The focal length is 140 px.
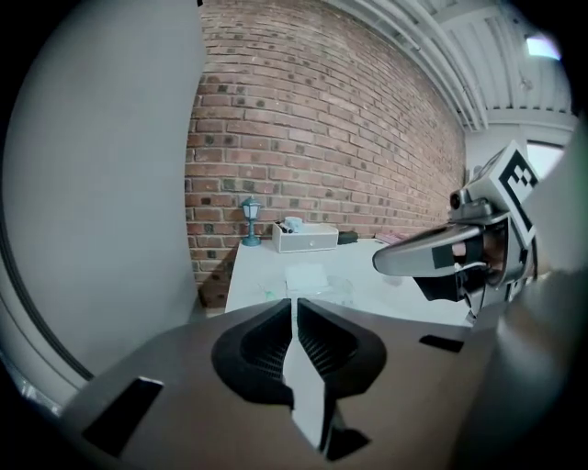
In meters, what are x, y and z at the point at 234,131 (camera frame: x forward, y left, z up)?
(0.440, 0.225, 0.391)

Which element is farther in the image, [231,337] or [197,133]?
[197,133]

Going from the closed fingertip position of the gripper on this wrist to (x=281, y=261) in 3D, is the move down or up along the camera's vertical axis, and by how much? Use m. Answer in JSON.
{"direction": "down", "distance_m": 0.035}

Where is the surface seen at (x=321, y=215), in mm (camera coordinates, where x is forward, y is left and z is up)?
(657, -134, 88)

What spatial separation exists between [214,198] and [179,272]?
0.297 m

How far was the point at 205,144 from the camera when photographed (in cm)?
42.1

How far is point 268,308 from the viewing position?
8.4cm

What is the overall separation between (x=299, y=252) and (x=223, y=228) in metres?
0.324

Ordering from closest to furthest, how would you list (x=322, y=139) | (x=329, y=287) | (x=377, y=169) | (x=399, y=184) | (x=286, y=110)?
(x=329, y=287) → (x=286, y=110) → (x=322, y=139) → (x=377, y=169) → (x=399, y=184)

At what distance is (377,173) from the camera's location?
0.692 m

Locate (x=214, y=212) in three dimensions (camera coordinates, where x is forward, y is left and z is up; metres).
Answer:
(0.509, 0.315, 0.084)

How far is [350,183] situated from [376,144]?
0.304 metres

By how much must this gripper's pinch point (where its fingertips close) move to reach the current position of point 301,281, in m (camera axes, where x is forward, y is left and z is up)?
(0.173, -0.010, -0.048)

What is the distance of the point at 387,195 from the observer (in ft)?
2.501

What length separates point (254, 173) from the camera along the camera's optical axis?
0.512 m

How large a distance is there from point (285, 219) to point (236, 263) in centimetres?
26.3

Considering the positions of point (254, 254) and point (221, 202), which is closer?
point (254, 254)

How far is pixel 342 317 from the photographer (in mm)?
67

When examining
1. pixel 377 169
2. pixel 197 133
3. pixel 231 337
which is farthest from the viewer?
pixel 377 169

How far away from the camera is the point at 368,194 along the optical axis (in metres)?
0.711

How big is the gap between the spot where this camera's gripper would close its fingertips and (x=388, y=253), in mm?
87

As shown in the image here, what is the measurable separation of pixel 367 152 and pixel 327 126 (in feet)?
0.893

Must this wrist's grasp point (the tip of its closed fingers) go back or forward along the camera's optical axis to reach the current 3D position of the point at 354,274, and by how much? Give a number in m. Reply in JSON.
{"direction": "forward", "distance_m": 0.277}

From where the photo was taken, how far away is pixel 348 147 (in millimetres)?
596

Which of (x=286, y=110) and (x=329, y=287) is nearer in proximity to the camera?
(x=329, y=287)

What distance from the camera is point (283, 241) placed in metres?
0.476

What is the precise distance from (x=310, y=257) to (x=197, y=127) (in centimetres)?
65.5
